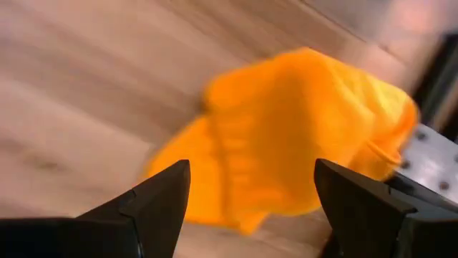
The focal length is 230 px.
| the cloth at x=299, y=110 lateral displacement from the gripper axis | 3.6 centimetres to the right. |
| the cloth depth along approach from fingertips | 6.2 centimetres. |
